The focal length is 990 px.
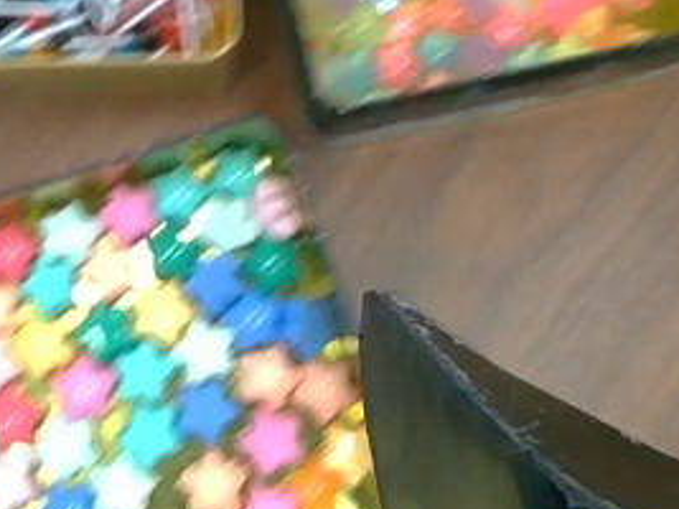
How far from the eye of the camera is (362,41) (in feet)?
1.344

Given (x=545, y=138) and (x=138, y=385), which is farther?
(x=545, y=138)

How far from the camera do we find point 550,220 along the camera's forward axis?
42.1 cm

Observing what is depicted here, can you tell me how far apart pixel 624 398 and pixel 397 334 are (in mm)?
308

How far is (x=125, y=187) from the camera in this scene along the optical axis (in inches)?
14.94

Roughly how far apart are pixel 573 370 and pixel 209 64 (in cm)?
18.6

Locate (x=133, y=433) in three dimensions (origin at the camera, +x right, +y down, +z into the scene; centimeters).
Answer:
(-7.6, 6.6, 36.6)

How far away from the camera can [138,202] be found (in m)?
0.379

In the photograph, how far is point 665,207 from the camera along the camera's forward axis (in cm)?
43.0

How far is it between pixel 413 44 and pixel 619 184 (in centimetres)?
10.2

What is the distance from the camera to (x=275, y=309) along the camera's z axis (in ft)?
1.253

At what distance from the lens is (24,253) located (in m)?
0.371

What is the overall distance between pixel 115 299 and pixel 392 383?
0.853 ft

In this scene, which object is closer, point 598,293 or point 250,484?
point 250,484

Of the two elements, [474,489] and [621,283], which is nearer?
[474,489]

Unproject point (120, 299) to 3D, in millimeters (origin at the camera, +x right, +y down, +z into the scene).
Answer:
(-84, 17, 375)

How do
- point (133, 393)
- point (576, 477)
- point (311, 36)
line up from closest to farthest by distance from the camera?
point (576, 477) → point (133, 393) → point (311, 36)

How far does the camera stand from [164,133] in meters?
0.401

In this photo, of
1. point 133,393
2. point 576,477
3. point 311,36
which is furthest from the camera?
point 311,36

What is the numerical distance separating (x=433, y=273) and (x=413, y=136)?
2.24 inches

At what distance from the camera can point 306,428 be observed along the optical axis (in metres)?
0.380

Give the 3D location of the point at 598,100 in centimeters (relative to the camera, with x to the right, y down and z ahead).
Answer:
(10.8, -6.6, 43.3)

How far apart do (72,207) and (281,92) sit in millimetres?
100
